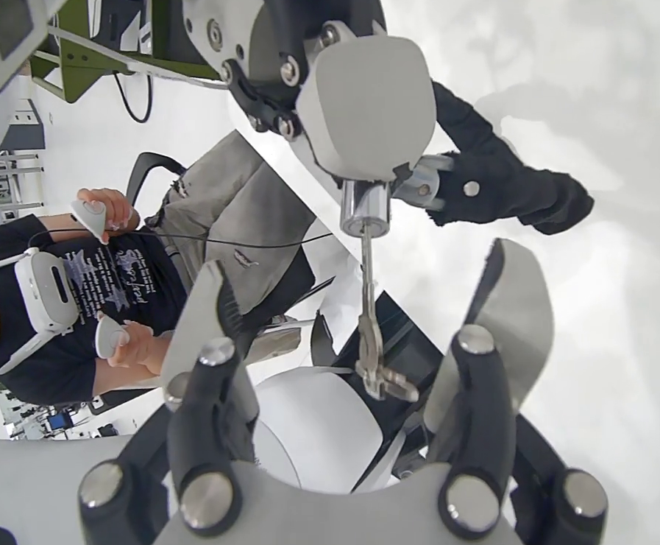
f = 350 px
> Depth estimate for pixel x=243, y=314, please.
925 millimetres
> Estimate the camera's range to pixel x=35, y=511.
242 millimetres
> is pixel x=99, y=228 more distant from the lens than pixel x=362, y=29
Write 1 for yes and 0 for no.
1
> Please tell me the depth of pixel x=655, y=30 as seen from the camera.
211 millimetres
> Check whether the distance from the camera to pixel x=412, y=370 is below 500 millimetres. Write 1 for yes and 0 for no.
0
